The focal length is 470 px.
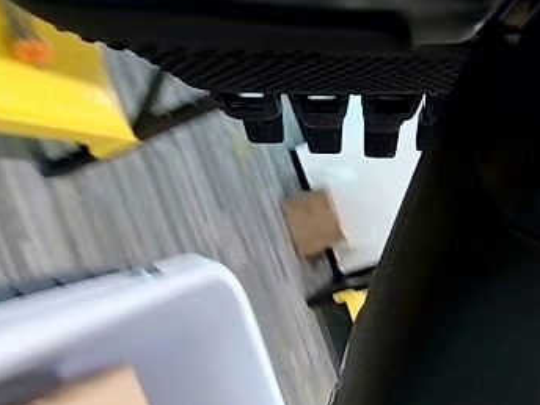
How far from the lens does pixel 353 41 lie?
0.220 ft

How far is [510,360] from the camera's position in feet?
0.213

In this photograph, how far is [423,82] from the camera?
104 mm

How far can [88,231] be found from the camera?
0.985 m

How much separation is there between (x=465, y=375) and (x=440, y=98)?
9.0cm

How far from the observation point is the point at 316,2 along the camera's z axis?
62 millimetres

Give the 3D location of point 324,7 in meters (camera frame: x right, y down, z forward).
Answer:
(0.007, -0.026, 0.062)

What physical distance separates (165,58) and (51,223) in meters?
0.885

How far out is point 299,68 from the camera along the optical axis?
0.101 m

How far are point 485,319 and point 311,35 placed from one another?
0.047 m

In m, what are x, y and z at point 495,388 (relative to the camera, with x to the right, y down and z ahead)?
(0.034, 0.029, 0.068)

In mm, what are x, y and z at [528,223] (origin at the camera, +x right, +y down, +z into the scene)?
(32, 3, 54)

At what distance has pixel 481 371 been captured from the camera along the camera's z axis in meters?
0.068

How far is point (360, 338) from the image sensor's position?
85mm

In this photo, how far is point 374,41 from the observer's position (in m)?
0.066

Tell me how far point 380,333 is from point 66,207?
0.948 meters
